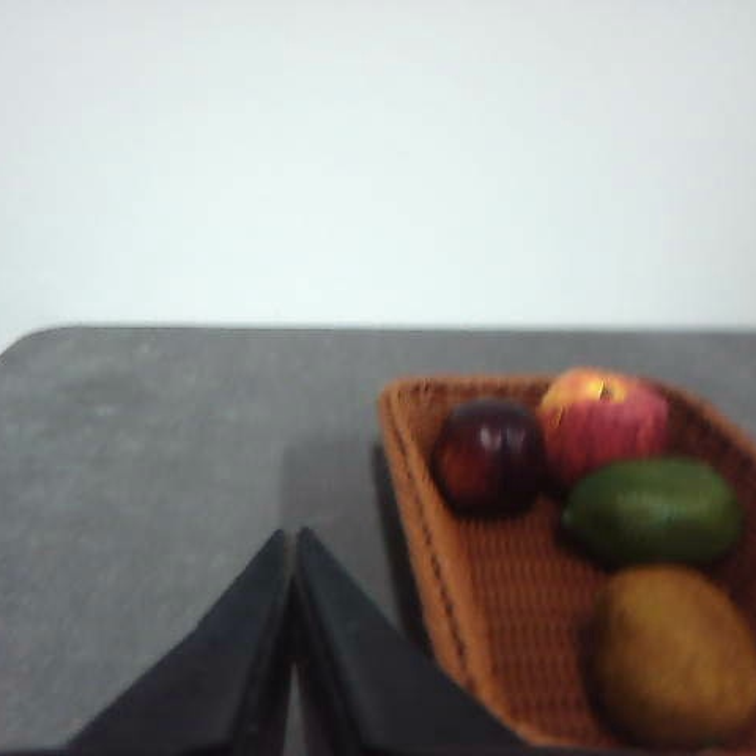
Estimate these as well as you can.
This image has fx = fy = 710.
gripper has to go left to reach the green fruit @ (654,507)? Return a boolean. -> False
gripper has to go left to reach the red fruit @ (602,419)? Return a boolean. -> False
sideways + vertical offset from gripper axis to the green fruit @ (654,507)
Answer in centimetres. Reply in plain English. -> To center the green fruit @ (654,507) on the tool axis, the gripper moves 16.8 cm to the right and 10.5 cm down.
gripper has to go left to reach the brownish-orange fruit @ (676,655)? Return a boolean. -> False
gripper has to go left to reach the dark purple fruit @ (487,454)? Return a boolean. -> False
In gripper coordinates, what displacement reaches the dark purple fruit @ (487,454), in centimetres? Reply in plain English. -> Using the gripper's own axes, the move from the fingertips to the dark purple fruit @ (487,454) is 10.1 cm to the right, 10.0 cm down and 23.8 cm forward.
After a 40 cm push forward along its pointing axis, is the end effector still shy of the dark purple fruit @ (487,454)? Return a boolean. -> False
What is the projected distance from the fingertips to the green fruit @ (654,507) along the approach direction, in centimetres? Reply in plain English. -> The gripper's remaining advance to be level with the green fruit @ (654,507) is 19.2 cm.
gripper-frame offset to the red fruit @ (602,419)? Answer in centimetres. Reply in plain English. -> In the gripper's frame, the offset from the fingertips to the red fruit @ (602,419) is 16.4 cm to the right, 8.5 cm down and 24.9 cm forward.
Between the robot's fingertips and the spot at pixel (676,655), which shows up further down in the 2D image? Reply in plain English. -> The spot at pixel (676,655) is further down in the 2D image.
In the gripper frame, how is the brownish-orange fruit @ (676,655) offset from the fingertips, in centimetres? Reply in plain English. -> Measured from the fingertips in the gripper frame, the brownish-orange fruit @ (676,655) lies 13.4 cm to the right, 11.0 cm down and 9.9 cm forward.
